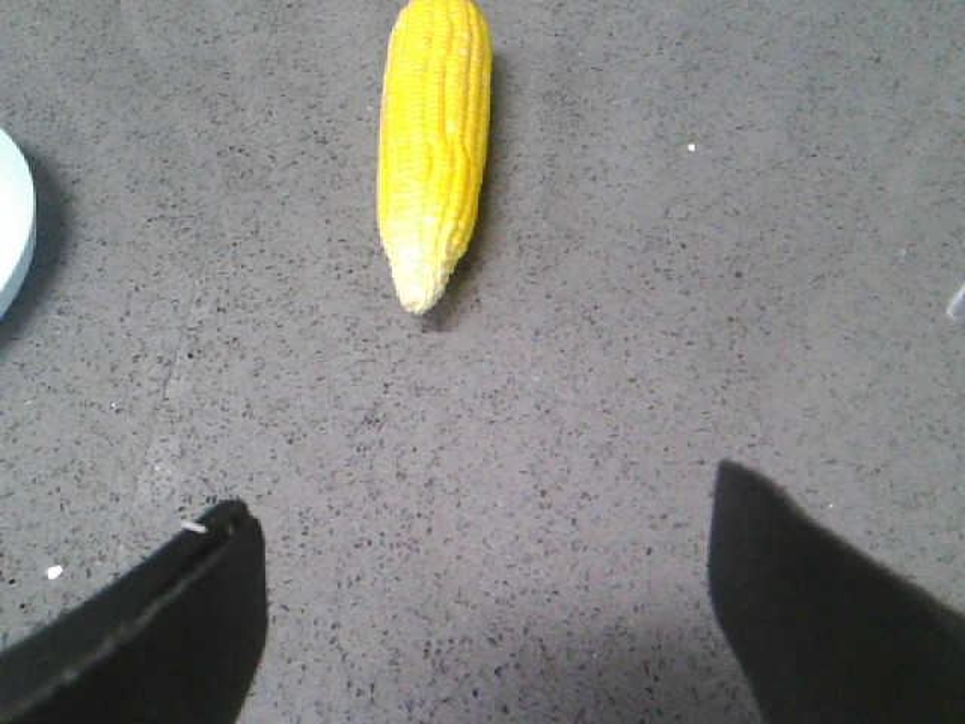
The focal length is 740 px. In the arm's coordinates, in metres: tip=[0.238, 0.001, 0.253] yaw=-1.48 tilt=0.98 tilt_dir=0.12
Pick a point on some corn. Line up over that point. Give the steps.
Corn: at (433, 128)
Spot straight below the gripper: (520, 715)
Offset right in the image ≈ -0.027 m
Offset up in the image ≈ 0.217 m
Image right, in the arm's axes = (cos(yaw), sin(yaw)) = (cos(-1.48), sin(-1.48)) = (0.091, -0.996)
Image up, in the arm's axes = (-sin(yaw), cos(yaw)) = (0.996, 0.091)
Move = offset right × image right + offset up × image up = -0.027 × (0.091, -0.996) + 0.217 × (0.996, 0.091) = (0.214, 0.047) m
New position = tip + move = (0.238, 0.001) + (0.214, 0.047) = (0.452, 0.048) m
Length of the move = √(0.214² + 0.047²) = 0.219 m
Lined up to begin with (within 0.02 m)? 0.219 ≥ 0.02, so no
